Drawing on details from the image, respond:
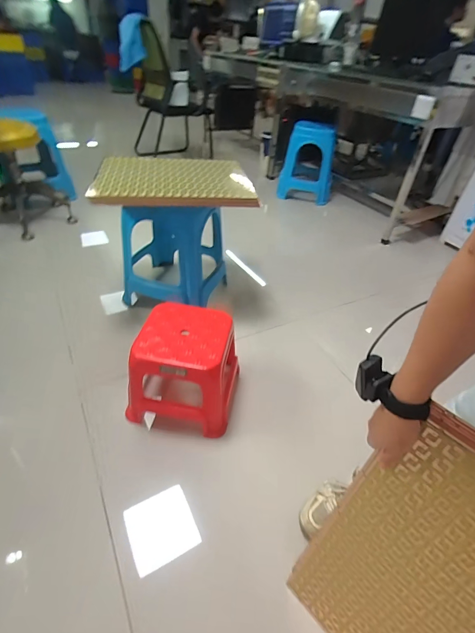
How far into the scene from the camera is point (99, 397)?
3.329 feet

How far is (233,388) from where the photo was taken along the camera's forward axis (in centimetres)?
105.5

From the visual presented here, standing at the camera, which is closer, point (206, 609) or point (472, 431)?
point (472, 431)

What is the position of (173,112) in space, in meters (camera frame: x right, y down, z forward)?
(-0.468, -1.481, 2.390)

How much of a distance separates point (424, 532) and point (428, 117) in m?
1.71

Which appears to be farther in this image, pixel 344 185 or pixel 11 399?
pixel 344 185

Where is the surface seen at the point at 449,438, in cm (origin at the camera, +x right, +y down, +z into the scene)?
(27.4, 15.8, 42.7)

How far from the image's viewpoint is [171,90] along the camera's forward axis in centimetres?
226.2

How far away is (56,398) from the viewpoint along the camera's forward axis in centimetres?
97.5

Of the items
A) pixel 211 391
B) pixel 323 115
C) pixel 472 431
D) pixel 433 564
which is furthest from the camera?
pixel 323 115

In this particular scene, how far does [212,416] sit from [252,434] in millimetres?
196

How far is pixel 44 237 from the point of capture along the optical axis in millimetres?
1722

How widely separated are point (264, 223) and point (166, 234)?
2.954 feet

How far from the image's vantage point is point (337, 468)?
96.2cm

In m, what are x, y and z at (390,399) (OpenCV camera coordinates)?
(0.197, 0.107, 0.424)

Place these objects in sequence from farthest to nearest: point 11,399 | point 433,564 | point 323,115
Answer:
point 323,115, point 11,399, point 433,564

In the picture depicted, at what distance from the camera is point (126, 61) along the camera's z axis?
2.11 m

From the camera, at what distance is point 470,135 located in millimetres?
1706

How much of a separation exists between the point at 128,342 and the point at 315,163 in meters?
1.91

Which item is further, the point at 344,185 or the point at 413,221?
the point at 344,185

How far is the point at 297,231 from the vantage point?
210.0 centimetres

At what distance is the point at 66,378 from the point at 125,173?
67.4 cm

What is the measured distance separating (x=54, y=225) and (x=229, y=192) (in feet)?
3.86
